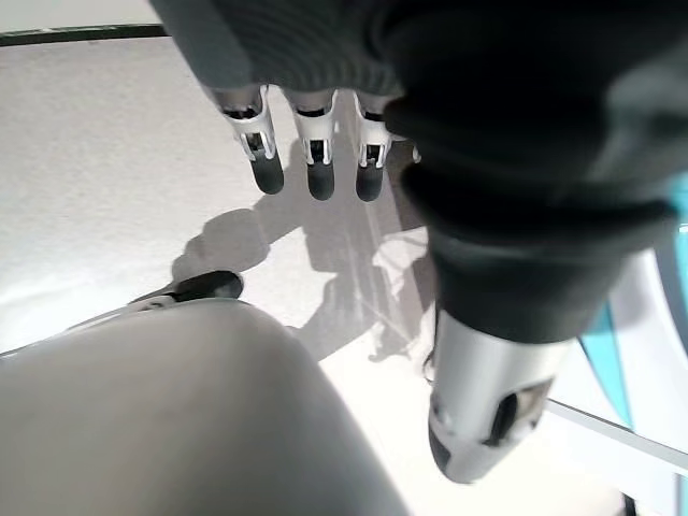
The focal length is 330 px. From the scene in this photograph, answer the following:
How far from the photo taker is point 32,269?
500 mm

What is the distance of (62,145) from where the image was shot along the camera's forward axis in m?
0.507

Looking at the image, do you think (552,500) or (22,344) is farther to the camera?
(552,500)

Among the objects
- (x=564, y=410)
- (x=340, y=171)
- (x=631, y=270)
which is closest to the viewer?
(x=631, y=270)

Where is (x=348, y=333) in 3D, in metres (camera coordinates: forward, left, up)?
(0.697, -0.021, -0.108)

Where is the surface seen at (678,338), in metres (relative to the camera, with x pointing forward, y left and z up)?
(0.330, -0.339, -0.056)

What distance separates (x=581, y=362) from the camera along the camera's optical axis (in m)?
0.434

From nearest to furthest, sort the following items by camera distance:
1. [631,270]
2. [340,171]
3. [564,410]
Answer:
[631,270]
[564,410]
[340,171]

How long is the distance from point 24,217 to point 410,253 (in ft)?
2.216

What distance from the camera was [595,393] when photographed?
1.415 ft

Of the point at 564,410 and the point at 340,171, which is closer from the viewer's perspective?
the point at 564,410

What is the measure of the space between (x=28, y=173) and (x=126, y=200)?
0.127 meters

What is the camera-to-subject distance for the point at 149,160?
55.2 centimetres

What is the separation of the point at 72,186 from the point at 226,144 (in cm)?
24.5

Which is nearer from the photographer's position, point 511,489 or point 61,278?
point 61,278

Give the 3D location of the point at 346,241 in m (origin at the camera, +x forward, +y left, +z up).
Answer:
(0.685, -0.016, 0.087)

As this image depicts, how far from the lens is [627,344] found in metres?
0.376

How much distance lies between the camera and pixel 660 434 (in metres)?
0.376

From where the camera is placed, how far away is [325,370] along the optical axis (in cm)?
68.3

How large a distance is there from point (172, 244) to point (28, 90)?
0.288 metres

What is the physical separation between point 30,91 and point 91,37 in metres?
0.126

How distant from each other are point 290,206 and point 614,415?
58.7 cm

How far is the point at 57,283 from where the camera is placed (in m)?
0.513
